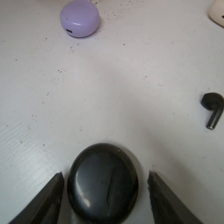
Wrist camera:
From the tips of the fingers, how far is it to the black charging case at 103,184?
0.4 inches.
